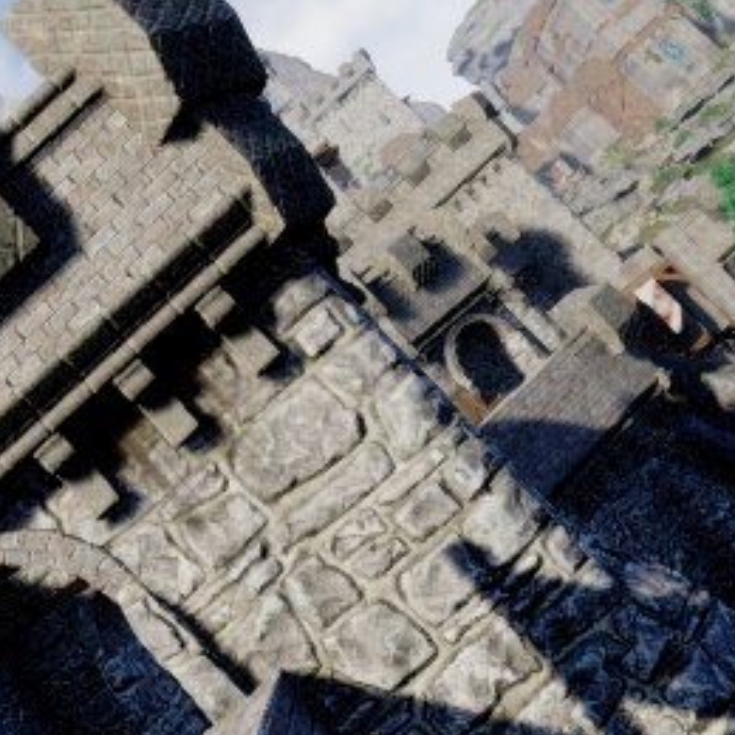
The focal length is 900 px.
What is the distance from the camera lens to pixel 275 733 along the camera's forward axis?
6123 mm

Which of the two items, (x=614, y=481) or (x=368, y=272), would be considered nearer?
(x=614, y=481)

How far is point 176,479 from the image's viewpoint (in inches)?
325

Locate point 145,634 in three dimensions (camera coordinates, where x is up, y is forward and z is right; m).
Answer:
(-2.41, 7.91, -2.04)

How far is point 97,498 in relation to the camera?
8055 millimetres

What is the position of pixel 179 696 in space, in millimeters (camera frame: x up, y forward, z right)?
(-6433, 17192, -3750)

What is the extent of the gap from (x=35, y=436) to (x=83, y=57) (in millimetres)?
3571

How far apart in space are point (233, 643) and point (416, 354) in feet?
79.0

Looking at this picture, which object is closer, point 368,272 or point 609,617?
point 609,617

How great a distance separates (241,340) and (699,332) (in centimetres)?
4668

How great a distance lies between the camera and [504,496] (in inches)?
331

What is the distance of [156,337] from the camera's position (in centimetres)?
805

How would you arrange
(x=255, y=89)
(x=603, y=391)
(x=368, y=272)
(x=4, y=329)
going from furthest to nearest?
(x=368, y=272) → (x=603, y=391) → (x=255, y=89) → (x=4, y=329)

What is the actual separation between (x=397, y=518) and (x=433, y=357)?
2446 centimetres

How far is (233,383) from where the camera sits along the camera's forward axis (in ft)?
27.6

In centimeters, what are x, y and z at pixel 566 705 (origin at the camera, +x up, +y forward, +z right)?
(-290, 817, 162)

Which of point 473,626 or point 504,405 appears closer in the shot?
point 473,626

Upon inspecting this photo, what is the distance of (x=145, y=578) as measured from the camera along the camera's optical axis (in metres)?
8.14

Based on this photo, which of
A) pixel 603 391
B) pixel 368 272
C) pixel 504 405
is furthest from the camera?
pixel 368 272

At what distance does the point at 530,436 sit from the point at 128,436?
64.0 feet

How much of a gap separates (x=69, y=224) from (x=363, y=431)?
332cm

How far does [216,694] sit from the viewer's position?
7.85 meters

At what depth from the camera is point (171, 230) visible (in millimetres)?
8085
